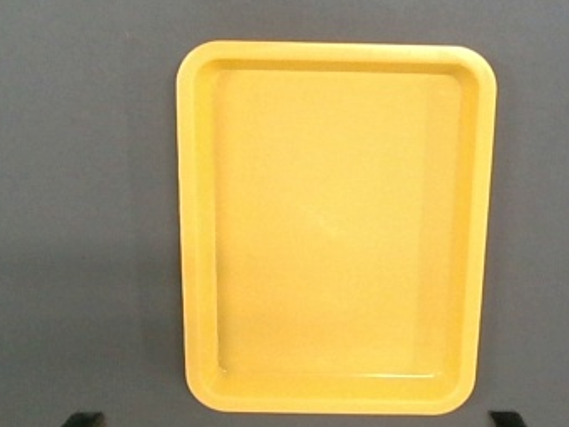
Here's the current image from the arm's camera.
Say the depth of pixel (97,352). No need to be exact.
0.63 m
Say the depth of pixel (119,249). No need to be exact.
0.61 m
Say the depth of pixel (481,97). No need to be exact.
0.52 m
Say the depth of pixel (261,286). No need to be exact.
0.60 m
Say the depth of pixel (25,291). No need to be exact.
0.62 m
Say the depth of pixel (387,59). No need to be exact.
0.53 m
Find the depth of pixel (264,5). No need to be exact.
0.55 m
